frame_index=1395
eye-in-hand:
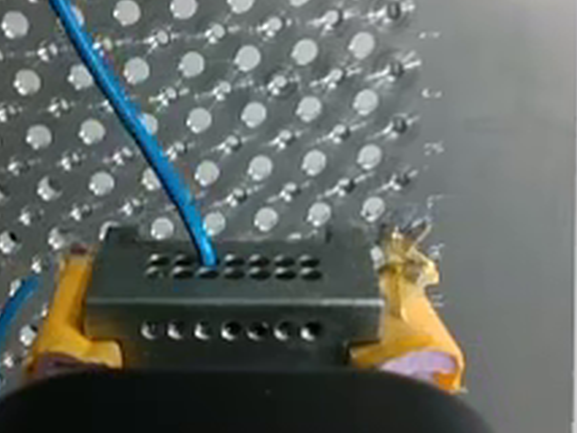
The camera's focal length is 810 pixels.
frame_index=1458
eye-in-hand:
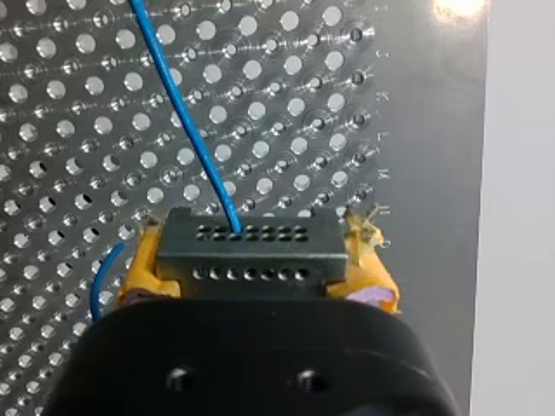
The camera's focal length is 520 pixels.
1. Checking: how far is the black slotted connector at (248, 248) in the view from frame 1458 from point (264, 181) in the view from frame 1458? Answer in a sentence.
The straight-line distance between the black slotted connector at (248, 248) in the view from frame 1458 and point (264, 181) in the view from frame 1458 is 16.2 cm.
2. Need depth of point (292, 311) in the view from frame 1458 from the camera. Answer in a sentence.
The range from the camera to point (292, 311) in the view from frame 1458 is 8.5 cm.
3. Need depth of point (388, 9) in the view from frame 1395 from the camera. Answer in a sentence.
In camera coordinates, point (388, 9) in the view from frame 1395 has a depth of 28.5 cm.
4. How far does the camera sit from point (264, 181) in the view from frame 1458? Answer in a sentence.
Relative to the camera, point (264, 181) in the view from frame 1458 sits at a depth of 28.0 cm.
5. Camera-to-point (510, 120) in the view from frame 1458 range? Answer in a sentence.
Point (510, 120) in the view from frame 1458 lies at roughly 27.7 cm from the camera.
